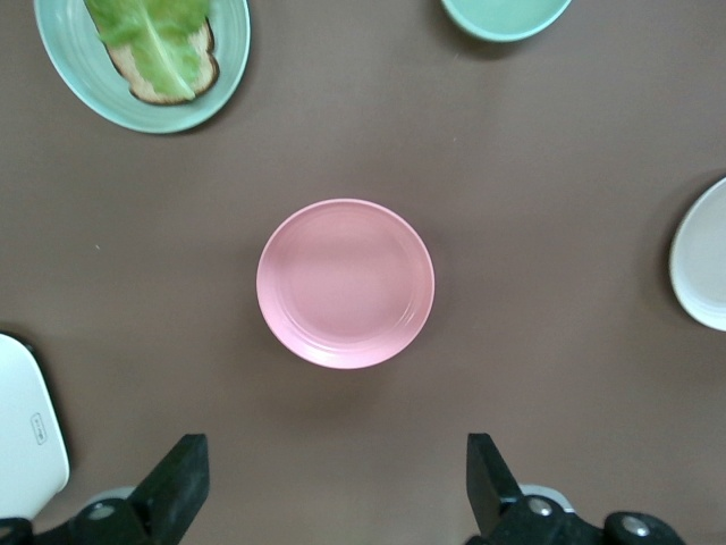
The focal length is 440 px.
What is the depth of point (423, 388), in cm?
55.8
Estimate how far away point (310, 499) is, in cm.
60.1
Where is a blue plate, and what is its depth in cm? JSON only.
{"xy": [76, 51], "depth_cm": 43.7}
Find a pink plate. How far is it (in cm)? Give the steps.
Position in the image: (346, 269)
Opposite edges: (256, 283), (433, 283)
Size in pixels = 433 - 256 = 177 px
Physical size ≈ 19.8 cm
Distance from the camera = focal length · physical size / size in pixels = 440 · 19.8 / 177 = 49.2 cm
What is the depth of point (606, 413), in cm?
57.2
